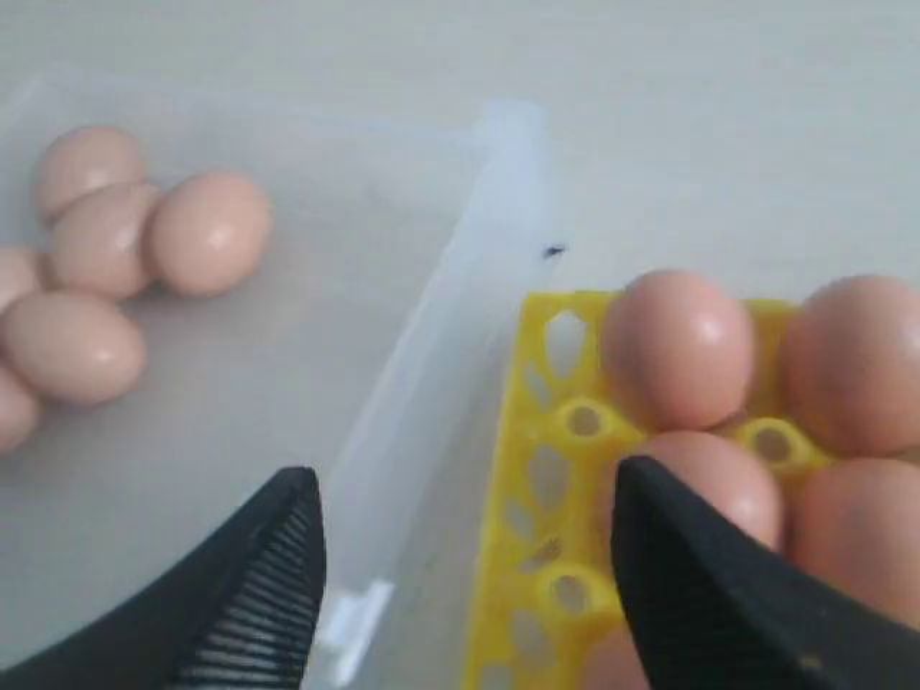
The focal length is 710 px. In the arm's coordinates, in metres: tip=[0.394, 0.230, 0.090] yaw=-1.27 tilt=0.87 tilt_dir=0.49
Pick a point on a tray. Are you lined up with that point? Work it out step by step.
Tray: at (525, 473)
Where the gripper would land, going straight down: (517, 583)
Error right in the image ≈ 0.004 m
Error up in the image ≈ 0.029 m
Image right, in the arm's axes = (cos(yaw), sin(yaw)) = (cos(-1.27), sin(-1.27)) = (0.296, -0.955)
Image up, in the arm's axes = (-sin(yaw), cos(yaw)) = (0.955, 0.296)
Move = error right × image right + error up × image up = 0.004 × (0.296, -0.955) + 0.029 × (0.955, 0.296) = (0.029, 0.005) m
Target = tip + move = (0.394, 0.230) + (0.029, 0.005) = (0.423, 0.235) m
Distance to move = √(0.029² + 0.005²) = 0.029 m
Lined up (within 0.02 m)? 0.029 ≥ 0.02, so no
